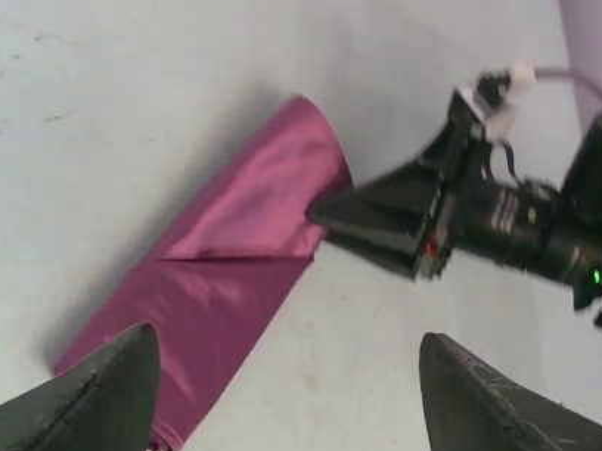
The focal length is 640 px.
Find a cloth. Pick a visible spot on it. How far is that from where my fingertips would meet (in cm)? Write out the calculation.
Where the fingertips would meet: pixel (287, 349), depth ≈ 14.9 cm
Cloth: pixel (214, 277), depth ≈ 37.9 cm
Forward = object depth − fingertip depth = 37.9 − 14.9 = 23.0 cm
Right of the fingertips ≈ -4.6 cm
Down from the fingertips ≈ -1.5 cm
Distance = √(forward² + right² + down²) = √(23.0² + (-4.6)² + (-1.5)²) = 23.5 cm
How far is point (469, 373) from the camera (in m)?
0.112
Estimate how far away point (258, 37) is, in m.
0.474
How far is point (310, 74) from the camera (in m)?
0.506
